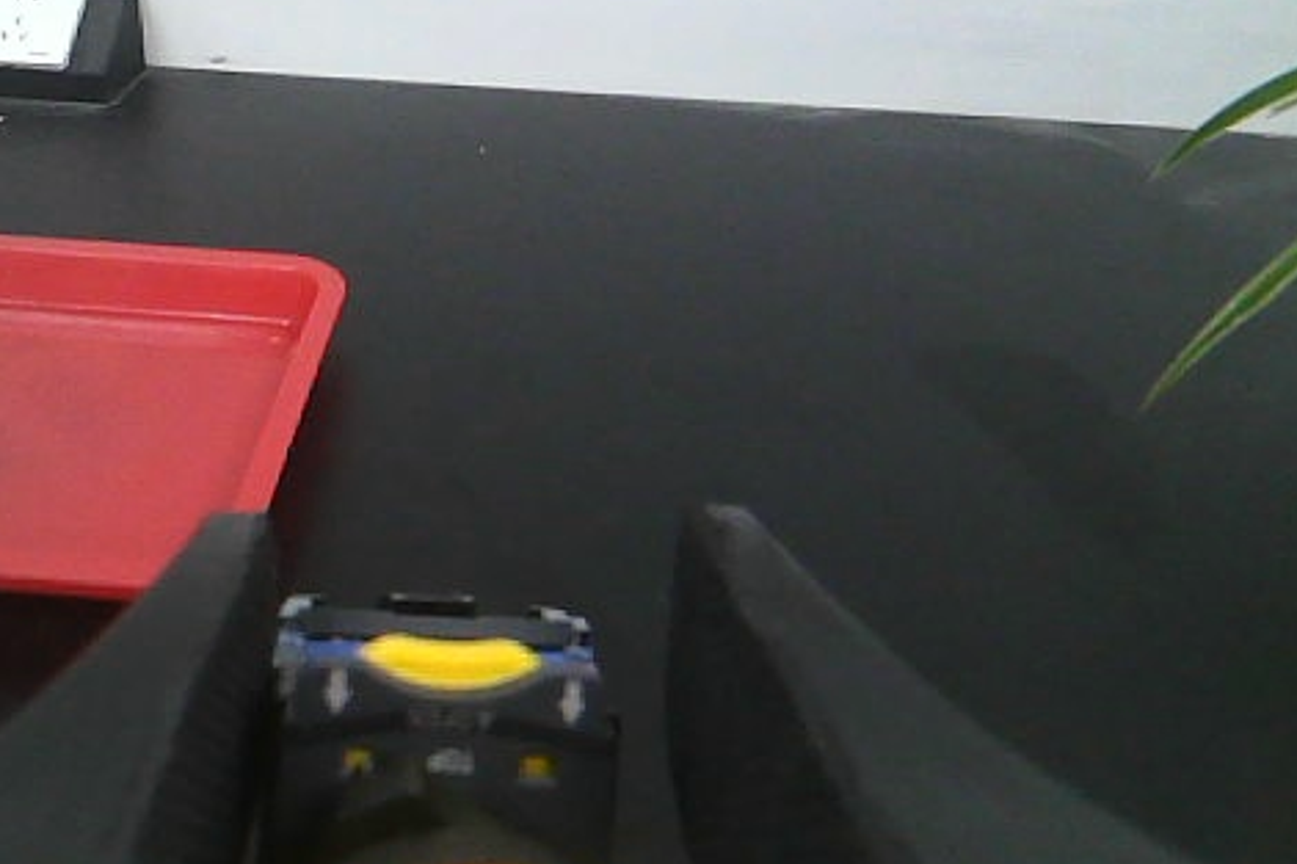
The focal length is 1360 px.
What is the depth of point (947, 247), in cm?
84.6
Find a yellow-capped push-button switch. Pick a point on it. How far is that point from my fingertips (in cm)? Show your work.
Where the fingertips would meet: at (472, 612), depth ≈ 12.0 cm
Yellow-capped push-button switch: at (453, 666), depth ≈ 11.1 cm
Ahead = object depth - fingertip depth = 11.1 - 12.0 = -0.9 cm
Right of the fingertips ≈ -0.2 cm
Down from the fingertips ≈ 0.2 cm
Straight-line distance = sqrt(ahead^2 + right^2 + down^2) = sqrt((-0.9)^2 + (-0.2)^2 + 0.2^2) = 0.9 cm
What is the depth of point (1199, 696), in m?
0.513
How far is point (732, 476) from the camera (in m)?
0.626
